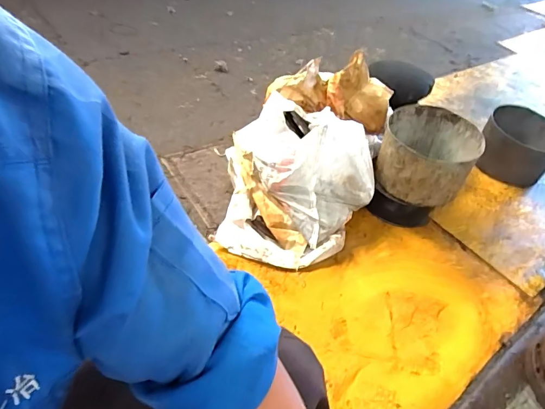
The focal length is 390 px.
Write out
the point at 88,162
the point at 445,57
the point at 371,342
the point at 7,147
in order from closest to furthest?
the point at 7,147 < the point at 88,162 < the point at 371,342 < the point at 445,57

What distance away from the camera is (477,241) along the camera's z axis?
127.8 cm

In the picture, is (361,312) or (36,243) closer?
(36,243)

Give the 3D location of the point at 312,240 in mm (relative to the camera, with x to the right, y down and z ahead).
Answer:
(119, 105, 1144)

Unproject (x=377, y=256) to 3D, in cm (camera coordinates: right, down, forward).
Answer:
(32.5, 16.1, 120.1)

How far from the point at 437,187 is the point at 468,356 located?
467 mm

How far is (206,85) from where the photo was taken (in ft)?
5.747

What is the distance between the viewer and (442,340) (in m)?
1.012

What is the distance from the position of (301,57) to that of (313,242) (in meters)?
1.253

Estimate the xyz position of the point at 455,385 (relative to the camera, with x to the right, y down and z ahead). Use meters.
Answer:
(0.439, 0.432, 0.929)

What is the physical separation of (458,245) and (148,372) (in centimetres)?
120.5

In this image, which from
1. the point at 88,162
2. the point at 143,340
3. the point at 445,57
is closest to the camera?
the point at 88,162

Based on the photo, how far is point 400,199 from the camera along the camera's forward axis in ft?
4.023

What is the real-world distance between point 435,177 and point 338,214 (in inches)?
11.60

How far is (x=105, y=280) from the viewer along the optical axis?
219 millimetres

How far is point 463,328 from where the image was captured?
103.4 cm

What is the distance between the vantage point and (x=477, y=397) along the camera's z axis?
897 millimetres

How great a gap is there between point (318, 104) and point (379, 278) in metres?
0.601

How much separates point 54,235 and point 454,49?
2.872 meters

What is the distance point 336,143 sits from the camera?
3.593 ft

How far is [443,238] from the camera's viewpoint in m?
1.277

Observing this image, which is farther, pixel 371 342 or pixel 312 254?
pixel 312 254

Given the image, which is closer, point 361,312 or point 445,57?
point 361,312
